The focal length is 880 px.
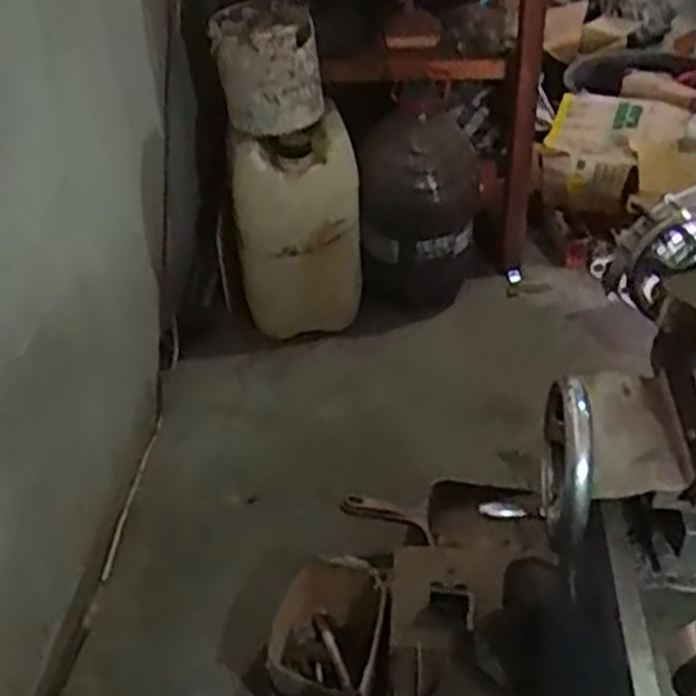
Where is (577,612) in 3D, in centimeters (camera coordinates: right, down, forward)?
(26.5, 30.5, 102.7)

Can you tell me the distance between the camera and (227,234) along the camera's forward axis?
1938 millimetres

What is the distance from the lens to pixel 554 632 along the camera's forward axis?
1040mm

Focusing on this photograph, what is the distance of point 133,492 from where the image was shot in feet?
5.067

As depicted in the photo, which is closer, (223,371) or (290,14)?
(290,14)

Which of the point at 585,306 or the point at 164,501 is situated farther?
the point at 585,306

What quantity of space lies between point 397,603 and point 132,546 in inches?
19.01

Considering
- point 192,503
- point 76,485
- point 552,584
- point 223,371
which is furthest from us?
point 223,371

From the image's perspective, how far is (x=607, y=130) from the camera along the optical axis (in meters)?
2.214

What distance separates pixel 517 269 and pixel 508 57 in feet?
1.579

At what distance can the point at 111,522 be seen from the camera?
1.442 m

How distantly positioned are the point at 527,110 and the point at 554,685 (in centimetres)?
121.4

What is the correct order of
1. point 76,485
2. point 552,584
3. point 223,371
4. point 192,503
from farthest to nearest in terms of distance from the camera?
point 223,371 > point 192,503 > point 76,485 > point 552,584

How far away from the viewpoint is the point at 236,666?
1.293 meters

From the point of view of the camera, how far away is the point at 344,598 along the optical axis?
1.237 metres

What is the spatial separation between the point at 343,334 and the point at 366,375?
0.822ft

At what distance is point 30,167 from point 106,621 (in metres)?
0.701

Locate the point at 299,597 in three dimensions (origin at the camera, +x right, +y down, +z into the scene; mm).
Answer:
(-68, 349, 1233)

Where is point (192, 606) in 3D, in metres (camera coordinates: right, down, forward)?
(-0.242, 0.402, 1.368)

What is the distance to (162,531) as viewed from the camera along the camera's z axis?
4.886 feet

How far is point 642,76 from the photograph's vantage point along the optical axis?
2.540 metres

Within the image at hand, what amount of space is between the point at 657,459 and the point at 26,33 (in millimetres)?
634

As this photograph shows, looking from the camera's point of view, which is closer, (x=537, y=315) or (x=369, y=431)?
(x=369, y=431)
